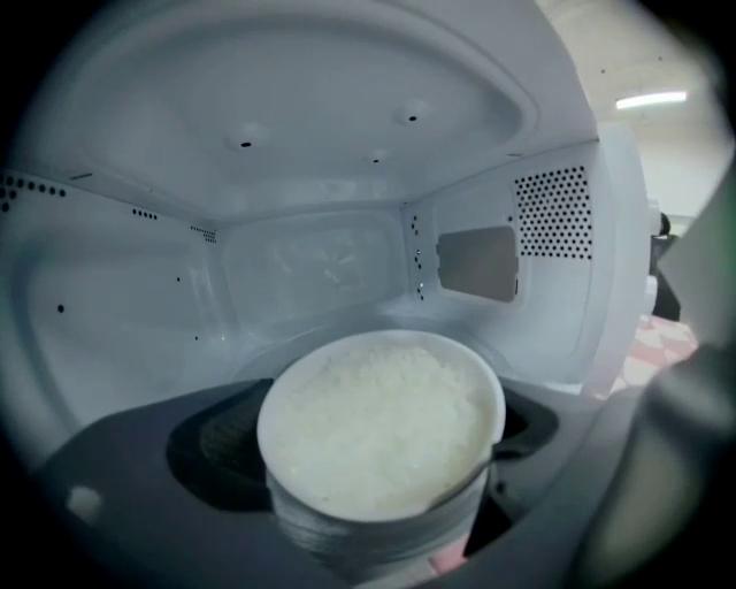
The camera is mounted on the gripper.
The camera is separated from the spot at pixel (244, 287) by 200 mm.
The estimated distance from the spot at pixel (445, 235) to the spot at pixel (469, 203) is 51 mm.
The distance from the spot at pixel (500, 262) to the spot at pixel (491, 246) is 18 mm.
Comparing the spot at pixel (445, 235) with the spot at pixel (491, 246), the object at greater depth is the spot at pixel (445, 235).
The direct distance between the spot at pixel (323, 315) and the spot at pixel (372, 211) works out to 174 mm.
The spot at pixel (500, 262) is at a depth of 138 mm.
